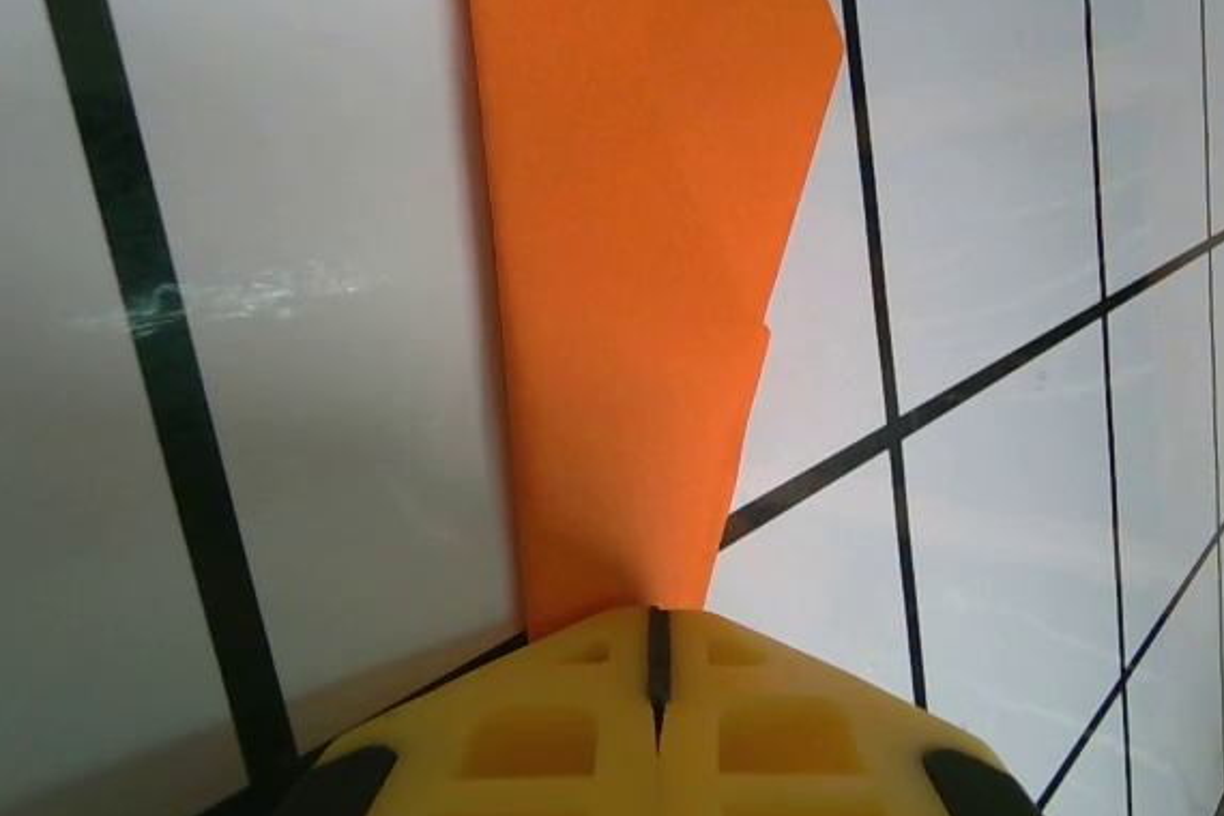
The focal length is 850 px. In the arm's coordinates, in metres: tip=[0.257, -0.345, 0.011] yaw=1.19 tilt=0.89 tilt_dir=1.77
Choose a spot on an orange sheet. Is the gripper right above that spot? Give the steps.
Orange sheet: pixel (658, 44)
Spot straight below the gripper: (625, 641)
Offset right in the picture ≈ 0.001 m
Offset up in the picture ≈ 0.067 m
Picture right, in the arm's axes = (cos(yaw), sin(yaw)) = (cos(1.19), sin(1.19)) = (0.372, 0.928)
Picture up, in the arm's axes = (-sin(yaw), cos(yaw)) = (-0.928, 0.372)
Move = offset right * picture right + offset up * picture up = 0.001 * (0.372, 0.928) + 0.067 * (-0.928, 0.372) = (-0.062, 0.026) m
New position = tip + move = (0.257, -0.345) + (-0.062, 0.026) = (0.195, -0.319) m
Length of the move = sqrt((-0.062)^2 + 0.026^2) = 0.067 m
Lined up (within 0.02 m)? 0.067 >= 0.02, so no
